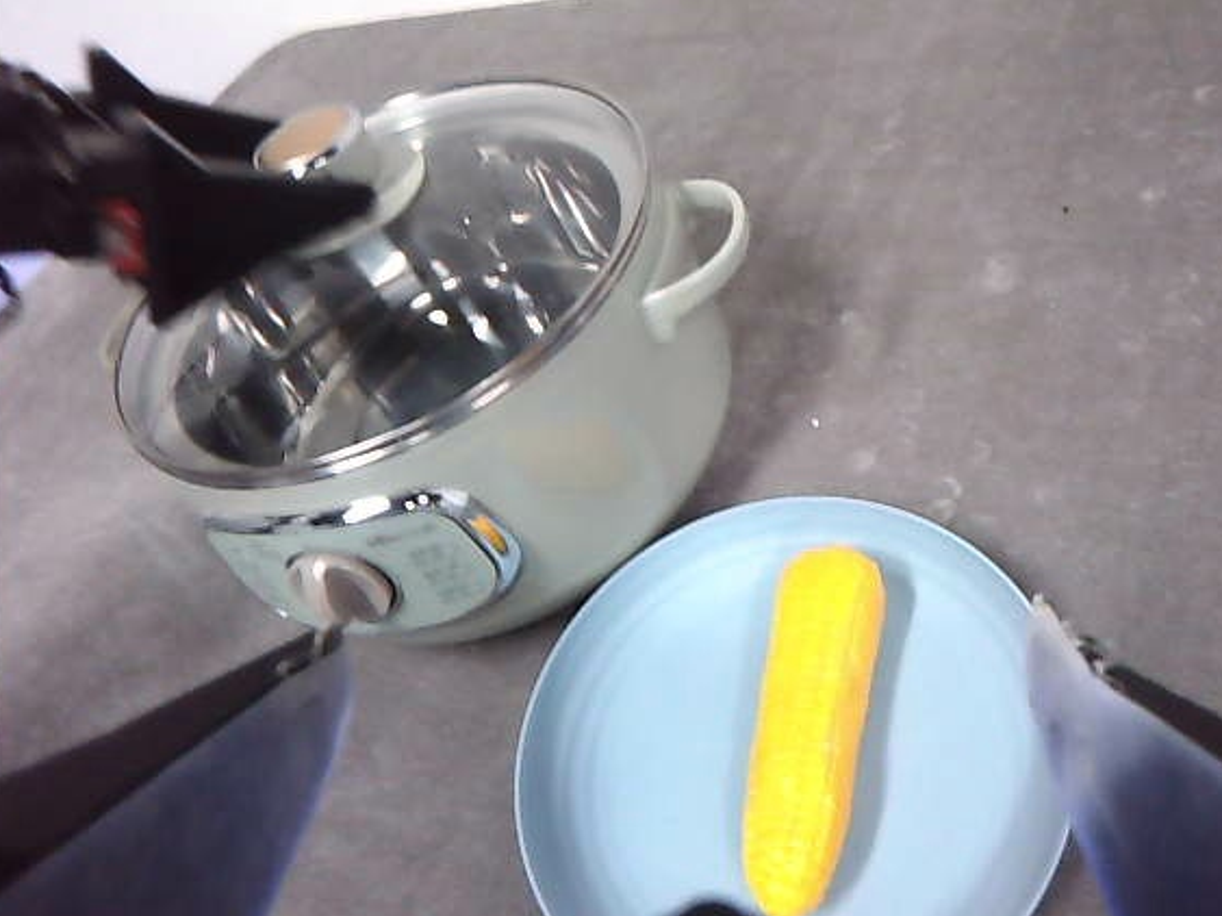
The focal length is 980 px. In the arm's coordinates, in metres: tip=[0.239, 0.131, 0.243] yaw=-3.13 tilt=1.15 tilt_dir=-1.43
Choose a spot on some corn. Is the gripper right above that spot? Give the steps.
Corn: at (815, 730)
Going straight down, the gripper lands: below the image
Error right in the image: about -0.008 m
Error up in the image: about 0.088 m
Image right, in the arm's axes = (cos(yaw), sin(yaw)) = (cos(-3.13), sin(-3.13)) = (-1.000, -0.012)
Image up, in the arm's axes = (-sin(yaw), cos(yaw)) = (0.012, -1.000)
Move = error right * image right + error up * image up = -0.008 * (-1.000, -0.012) + 0.088 * (0.012, -1.000) = (0.009, -0.088) m
Goal = tip + move = (0.239, 0.131) + (0.009, -0.088) = (0.248, 0.043) m
Distance to move = sqrt(0.009^2 + (-0.088)^2) = 0.088 m
Lined up (within 0.02 m)? 0.088 >= 0.02, so no
